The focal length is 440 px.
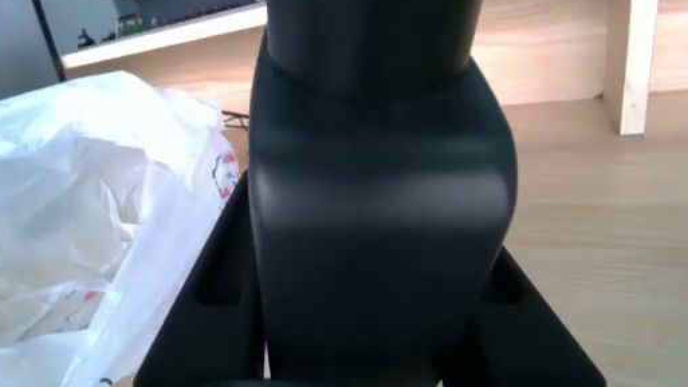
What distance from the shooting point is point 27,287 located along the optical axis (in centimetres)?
37.4

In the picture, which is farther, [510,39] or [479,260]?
[510,39]

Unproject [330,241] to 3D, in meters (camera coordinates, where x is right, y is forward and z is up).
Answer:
(-0.002, 0.061, -0.007)

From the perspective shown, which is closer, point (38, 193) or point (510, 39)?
point (38, 193)

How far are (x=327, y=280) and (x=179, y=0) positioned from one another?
2396mm

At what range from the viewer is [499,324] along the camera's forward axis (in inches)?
3.21

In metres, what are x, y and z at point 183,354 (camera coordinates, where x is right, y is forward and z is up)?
(-0.026, 0.069, -0.026)

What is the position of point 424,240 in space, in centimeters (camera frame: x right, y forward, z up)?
(1.1, 6.2, -0.7)

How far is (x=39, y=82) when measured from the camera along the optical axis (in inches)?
23.42

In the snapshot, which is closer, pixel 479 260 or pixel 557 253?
pixel 479 260

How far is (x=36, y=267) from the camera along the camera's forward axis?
0.387 metres

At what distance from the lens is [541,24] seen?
464mm

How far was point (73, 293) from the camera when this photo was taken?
0.358 m

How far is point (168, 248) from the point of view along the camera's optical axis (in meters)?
0.248

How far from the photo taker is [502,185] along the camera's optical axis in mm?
60

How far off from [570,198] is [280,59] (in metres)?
0.335

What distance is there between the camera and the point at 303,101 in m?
0.061

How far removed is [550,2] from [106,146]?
45.1 centimetres

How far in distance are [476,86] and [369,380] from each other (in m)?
0.059

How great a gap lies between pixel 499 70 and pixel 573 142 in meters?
0.129

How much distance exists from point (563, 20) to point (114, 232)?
498 millimetres

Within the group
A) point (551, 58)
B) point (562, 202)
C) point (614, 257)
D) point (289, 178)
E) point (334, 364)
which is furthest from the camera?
point (551, 58)

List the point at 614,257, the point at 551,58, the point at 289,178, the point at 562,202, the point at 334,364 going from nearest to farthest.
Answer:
the point at 289,178
the point at 334,364
the point at 614,257
the point at 562,202
the point at 551,58
